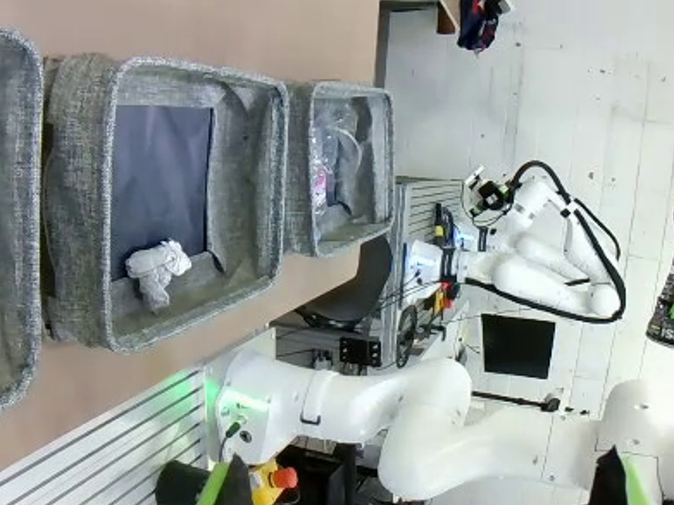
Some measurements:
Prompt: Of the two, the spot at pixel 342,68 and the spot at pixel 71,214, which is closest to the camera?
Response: spot at pixel 71,214

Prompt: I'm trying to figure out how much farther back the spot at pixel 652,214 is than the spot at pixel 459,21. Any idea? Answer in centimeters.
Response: 67.5

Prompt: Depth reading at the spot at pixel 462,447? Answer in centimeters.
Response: 86.0

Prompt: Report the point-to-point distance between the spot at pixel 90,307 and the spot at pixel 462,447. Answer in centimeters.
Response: 60.9

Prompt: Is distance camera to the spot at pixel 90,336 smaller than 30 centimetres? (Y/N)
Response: N

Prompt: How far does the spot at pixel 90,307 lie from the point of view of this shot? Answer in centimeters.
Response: 43.5

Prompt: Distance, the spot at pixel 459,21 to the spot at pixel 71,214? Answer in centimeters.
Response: 240.2

